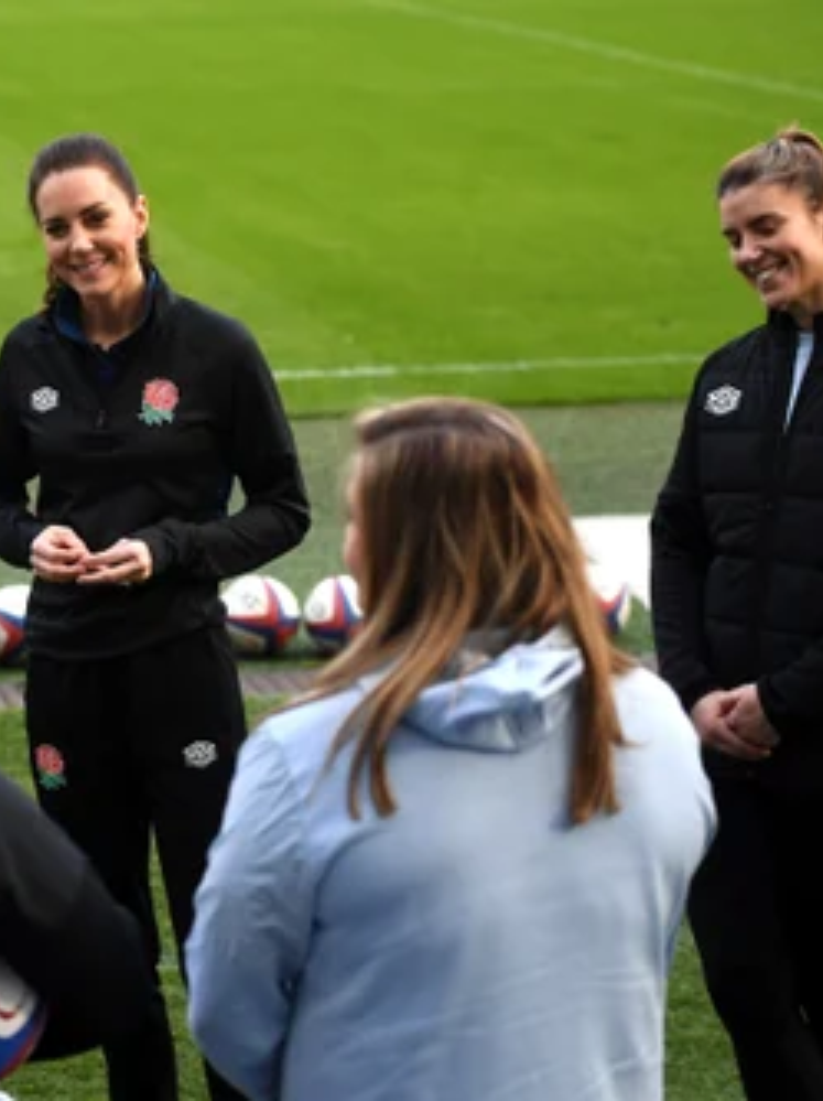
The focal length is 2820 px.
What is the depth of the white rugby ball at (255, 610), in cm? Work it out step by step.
Edge pixels: (259, 573), (259, 656)
Physical size ≈ 27.9 cm
Size in the image = 656 - 573 = 83 px
Depth = focal length * physical size / size in the image = 2820 * 27.9 / 83 = 947.9 cm
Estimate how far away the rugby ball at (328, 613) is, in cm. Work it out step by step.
Edge pixels: (332, 575), (332, 653)
Physical size ≈ 26.4 cm
Size in the image = 653 - 575 = 78 px
Depth = focal length * physical size / size in the image = 2820 * 26.4 / 78 = 954.5 cm
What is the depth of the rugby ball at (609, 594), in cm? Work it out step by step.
Edge pixels: (590, 562), (620, 632)
Physical size ≈ 26.0 cm
Size in the image = sqrt((620 - 590)^2 + (632 - 562)^2) = 76 px
Depth = focal length * physical size / size in the image = 2820 * 26.0 / 76 = 964.7 cm
